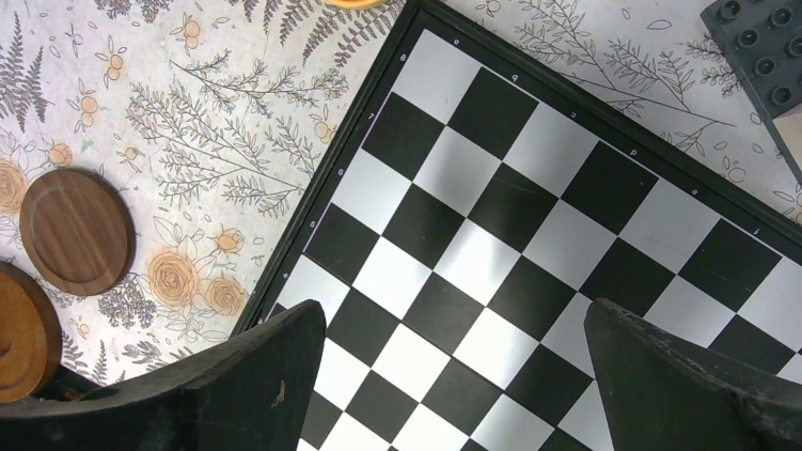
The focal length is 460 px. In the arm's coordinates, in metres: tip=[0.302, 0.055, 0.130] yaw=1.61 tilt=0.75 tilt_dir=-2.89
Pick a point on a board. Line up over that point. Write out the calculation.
Board: at (501, 206)
Going straight down, the gripper lands at: (494, 258)
Gap right in the image ~ 0.004 m
Gap up in the image ~ 0.028 m
Image right, in the arm's axes = (cos(yaw), sin(yaw)) = (cos(1.61), sin(1.61)) = (-0.039, 0.999)
Image up, in the arm's axes = (-sin(yaw), cos(yaw)) = (-0.999, -0.039)
Move = gap right * image right + gap up * image up = 0.004 * (-0.039, 0.999) + 0.028 * (-0.999, -0.039) = (-0.028, 0.003) m
Goal = tip + move = (0.302, 0.055) + (-0.028, 0.003) = (0.274, 0.058) m
Length of the move = sqrt((-0.028)**2 + 0.003**2) = 0.028 m
Lined up before moving (within 0.02 m)? 0.028 >= 0.02, so no
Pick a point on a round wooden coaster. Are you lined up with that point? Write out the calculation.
Round wooden coaster: at (77, 228)
Going straight down, the gripper lands at: (494, 258)
Gap right in the image ~ -0.294 m
Gap up in the image ~ 0.012 m
Image right, in the arm's axes = (cos(yaw), sin(yaw)) = (cos(1.61), sin(1.61)) = (-0.039, 0.999)
Image up, in the arm's axes = (-sin(yaw), cos(yaw)) = (-0.999, -0.039)
Move = gap right * image right + gap up * image up = -0.294 * (-0.039, 0.999) + 0.012 * (-0.999, -0.039) = (-0.001, -0.294) m
Goal = tip + move = (0.302, 0.055) + (-0.001, -0.294) = (0.301, -0.239) m
Length of the move = sqrt((-0.001)**2 + (-0.294)**2) = 0.294 m
Lined up (within 0.02 m)? 0.294 >= 0.02, so no
